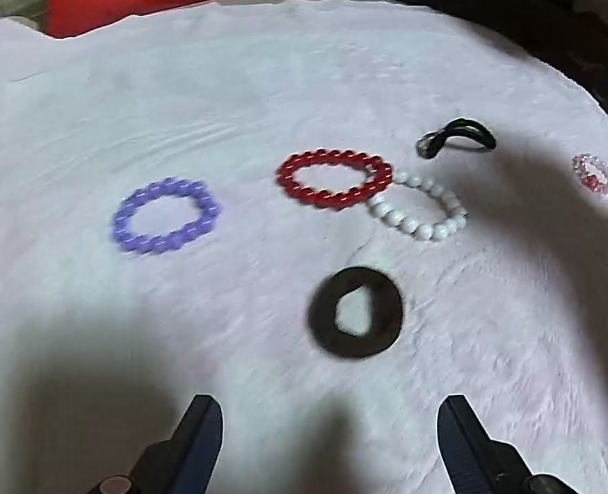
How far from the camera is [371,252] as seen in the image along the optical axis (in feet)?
0.741

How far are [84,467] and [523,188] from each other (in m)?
0.313

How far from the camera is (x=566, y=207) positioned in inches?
10.47

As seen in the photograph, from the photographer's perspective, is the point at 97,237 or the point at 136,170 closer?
the point at 97,237

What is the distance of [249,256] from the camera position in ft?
0.724

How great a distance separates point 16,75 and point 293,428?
0.519 metres

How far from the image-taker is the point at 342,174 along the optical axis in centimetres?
26.8

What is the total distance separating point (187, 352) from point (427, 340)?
0.366 ft

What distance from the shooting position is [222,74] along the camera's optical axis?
360mm

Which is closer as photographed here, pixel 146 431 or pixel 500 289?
pixel 146 431

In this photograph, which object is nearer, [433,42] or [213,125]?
[213,125]

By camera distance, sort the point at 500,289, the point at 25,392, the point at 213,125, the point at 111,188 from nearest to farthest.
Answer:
the point at 25,392, the point at 500,289, the point at 111,188, the point at 213,125

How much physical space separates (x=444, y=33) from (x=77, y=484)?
568mm

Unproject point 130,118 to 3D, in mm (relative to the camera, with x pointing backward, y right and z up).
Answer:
(-314, -139, 105)

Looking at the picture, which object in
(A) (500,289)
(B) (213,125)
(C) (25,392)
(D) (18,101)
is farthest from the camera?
(D) (18,101)

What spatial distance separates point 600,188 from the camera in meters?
0.286

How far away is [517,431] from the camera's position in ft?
0.532

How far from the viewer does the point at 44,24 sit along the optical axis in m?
0.595

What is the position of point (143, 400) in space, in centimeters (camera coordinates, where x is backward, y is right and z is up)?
(-16.8, -7.1, -6.5)

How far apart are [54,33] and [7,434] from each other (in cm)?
70.3

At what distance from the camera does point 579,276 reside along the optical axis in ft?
0.734

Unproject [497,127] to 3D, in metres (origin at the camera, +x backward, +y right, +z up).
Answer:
(-0.325, 0.161, 0.104)

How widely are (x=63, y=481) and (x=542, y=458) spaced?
0.214 metres
